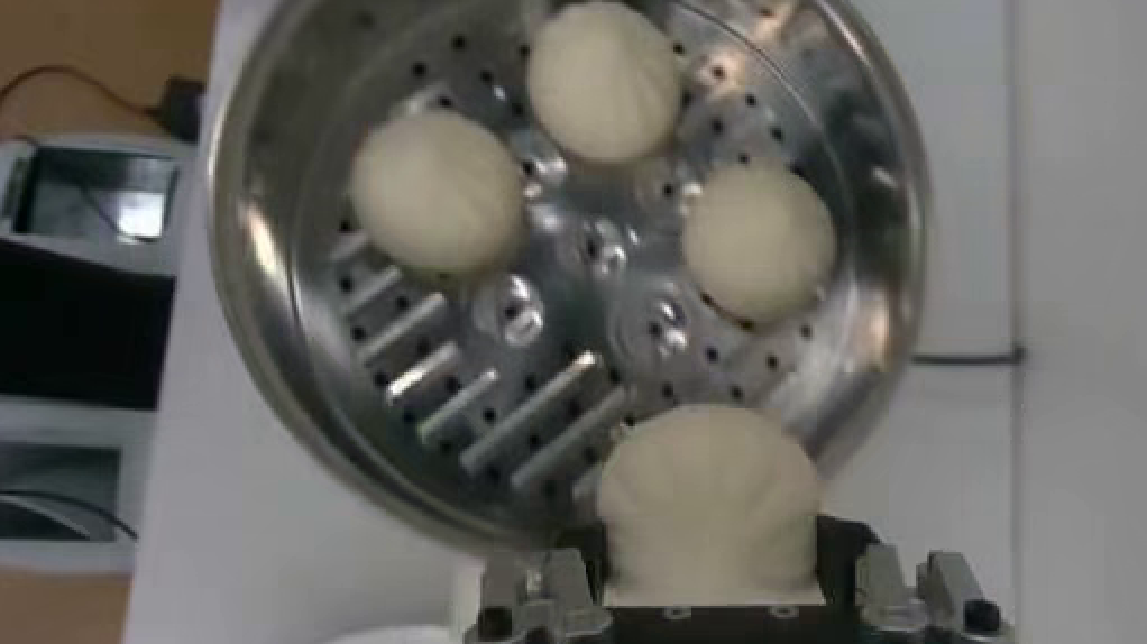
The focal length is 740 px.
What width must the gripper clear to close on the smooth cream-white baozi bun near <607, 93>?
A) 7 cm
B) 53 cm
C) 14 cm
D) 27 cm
A
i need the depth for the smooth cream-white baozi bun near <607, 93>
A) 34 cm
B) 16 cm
A
